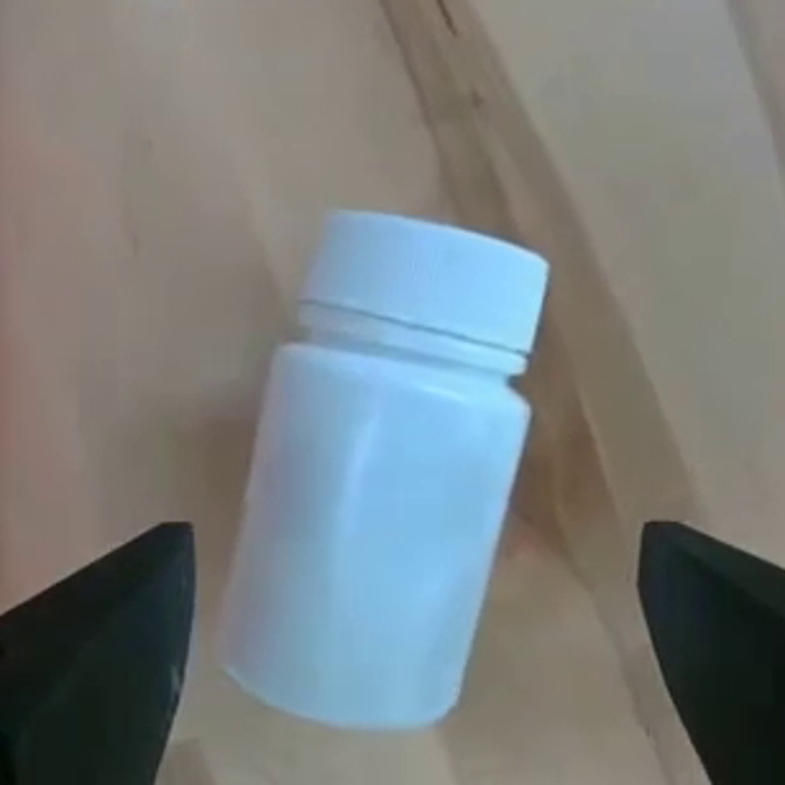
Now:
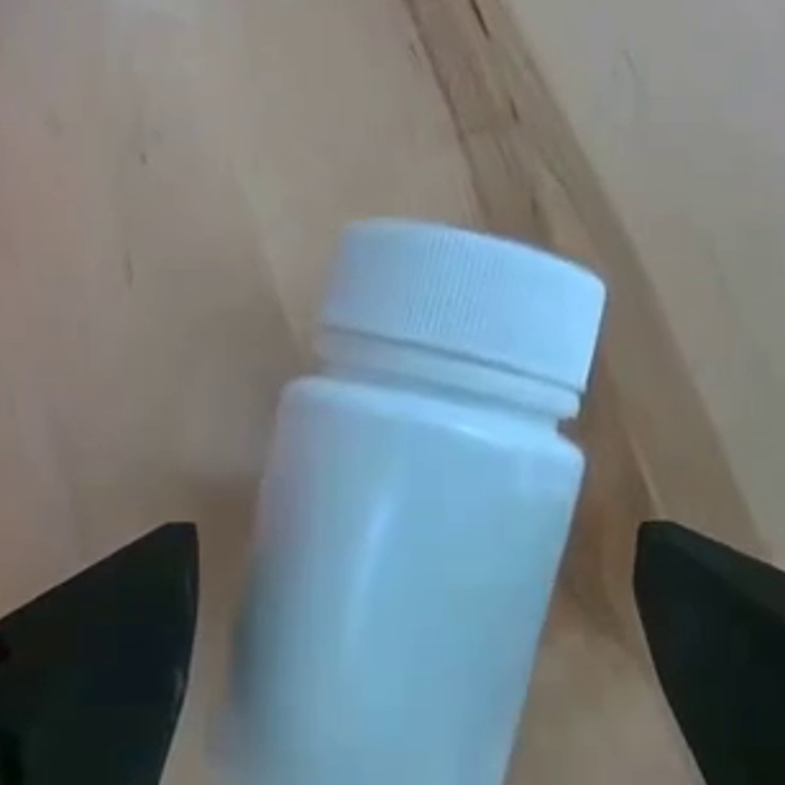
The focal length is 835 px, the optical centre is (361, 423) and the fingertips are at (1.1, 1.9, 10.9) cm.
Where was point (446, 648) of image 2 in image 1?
[415, 564]
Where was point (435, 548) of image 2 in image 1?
[405, 485]
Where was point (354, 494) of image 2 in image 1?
[336, 444]
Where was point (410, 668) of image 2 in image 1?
[386, 582]
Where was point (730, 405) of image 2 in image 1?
[659, 354]
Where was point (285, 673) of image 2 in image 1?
[284, 588]
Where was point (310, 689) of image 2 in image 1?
[305, 600]
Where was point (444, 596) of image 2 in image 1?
[413, 524]
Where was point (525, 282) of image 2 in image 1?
[478, 265]
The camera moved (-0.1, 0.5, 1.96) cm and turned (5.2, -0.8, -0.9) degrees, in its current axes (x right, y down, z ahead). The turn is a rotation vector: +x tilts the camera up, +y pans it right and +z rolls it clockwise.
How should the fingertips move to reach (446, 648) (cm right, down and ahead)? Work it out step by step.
Match in image 1: (415, 564)
Lens distortion: small
With the camera's turn undone = (415, 564) rotated by (-5.2, 0.8, 0.9) degrees = (425, 645)
Shift in x = 425 − 446 = -21 px
Pixels from centre = 425 − 361 = 64 px
Depth = (focal length × move right − pixels from centre × move ahead) / shift = (835 × (-0.1) − 64 × 1.96) / (-21) = (-83.5 − 125.44) / (-21) = -208.94 / (-21) = 9.9 cm
Right of the camera = (x − centre x) × depth / focal length = (446 − 361) × 9.9 / 835 = 1.0 cm
Down from the camera = (y − centre y) × depth / focal length = (648 − 423) × 9.9 / 835 = 2.7 cm
Offset = (right, down, depth) − fingertips = (1.0, 2.7, 9.9) − (1.1, 1.9, 10.9) = (-0.1, 0.8, -1.0) cm
Between the fingers? yes
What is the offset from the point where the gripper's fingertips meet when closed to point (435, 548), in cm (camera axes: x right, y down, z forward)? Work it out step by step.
Match in image 1: (405, 485)
Lens distortion: small
With the camera's turn undone = (405, 485) rotated by (-5.2, 0.8, 0.9) degrees = (416, 563)
Shift in x = 416 − 435 = -19 px
Pixels from centre = 416 − 361 = 55 px
Depth = (focal length × move right − pixels from centre × move ahead) / shift = (835 × (-0.1) − 55 × 1.96) / (-19) = (-83.5 − 107.8) / (-19) = -191.3 / (-19) = 10.1 cm
Right of the camera = (x − centre x) × depth / focal length = (435 − 361) × 10.1 / 835 = 0.9 cm
Down from the camera = (y − centre y) × depth / focal length = (548 − 423) × 10.1 / 835 = 1.5 cm
Offset = (right, down, depth) − fingertips = (0.9, 1.5, 10.1) − (1.1, 1.9, 10.9) = (-0.2, -0.4, -0.8) cm
Between the fingers? yes
